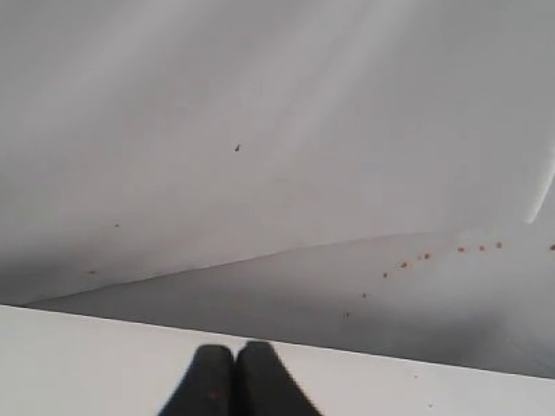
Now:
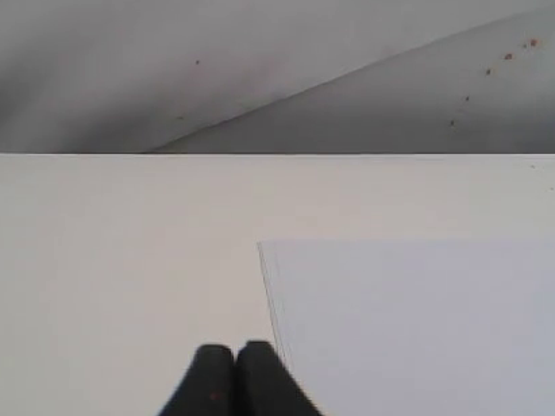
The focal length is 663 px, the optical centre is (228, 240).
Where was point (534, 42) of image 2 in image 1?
[427, 256]
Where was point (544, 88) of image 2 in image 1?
[434, 296]
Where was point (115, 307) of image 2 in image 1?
out of view
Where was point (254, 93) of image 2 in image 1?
[167, 261]
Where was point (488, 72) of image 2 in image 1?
[384, 275]
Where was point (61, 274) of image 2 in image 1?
out of view
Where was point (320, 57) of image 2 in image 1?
[235, 239]
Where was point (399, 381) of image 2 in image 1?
out of view
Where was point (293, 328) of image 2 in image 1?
out of view
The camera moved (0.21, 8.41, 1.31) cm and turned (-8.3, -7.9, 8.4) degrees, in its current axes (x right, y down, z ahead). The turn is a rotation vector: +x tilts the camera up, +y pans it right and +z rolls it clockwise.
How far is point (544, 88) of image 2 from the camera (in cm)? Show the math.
In image 1: (434, 296)
Lens distortion: small
Without the rotation = (434, 296) rotated by (8.3, 7.9, -8.4) degrees = (539, 161)
Disparity in y = 161 - 88 = 73 px
Pixels from centre = 161 - 240 = -79 px
Depth = (focal length · move down - pixels from centre · move ahead) / disparity = (663 · 8.41 - (-79) · 1.31) / 73 = (5575.83 - (-103.49)) / 73 = 5679.32 / 73 = 77.8 cm
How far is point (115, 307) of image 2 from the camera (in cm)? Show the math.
In image 1: out of view, so can't triangulate
Estimated depth ≈ 46.8 cm
